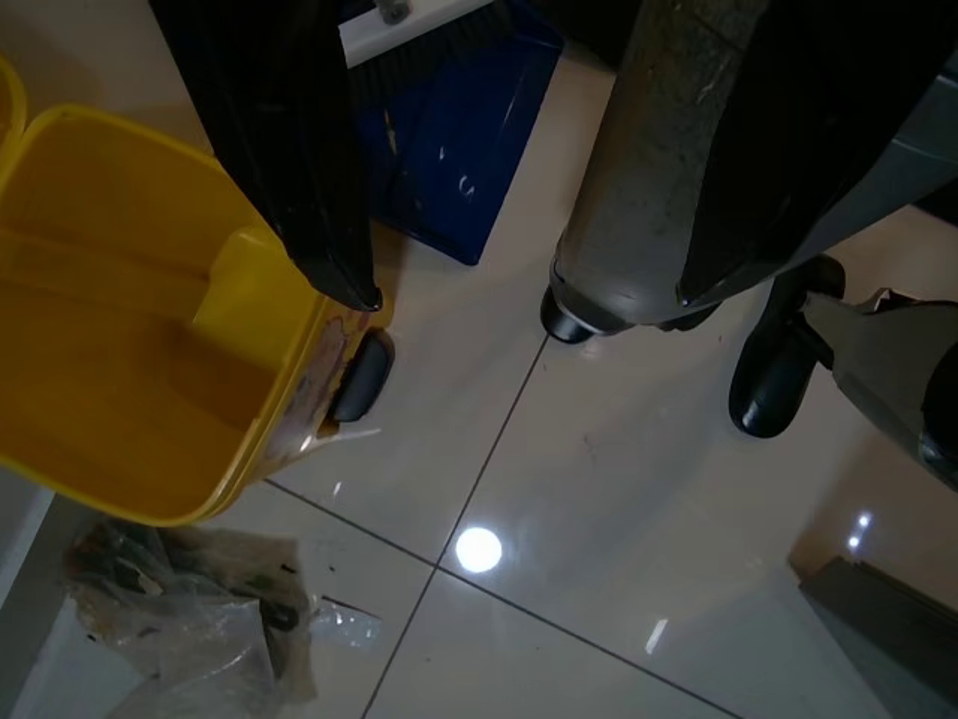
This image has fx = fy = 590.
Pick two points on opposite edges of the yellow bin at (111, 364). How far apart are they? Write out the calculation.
Actual size ≈ 23.5 cm
Edge pixels: (54, 487), (208, 157)
Size in the image = √((208 - 54)² + (487 - 157)²) = 364 px
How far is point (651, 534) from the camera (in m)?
0.655
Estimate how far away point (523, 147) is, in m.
0.649
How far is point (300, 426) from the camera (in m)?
0.481
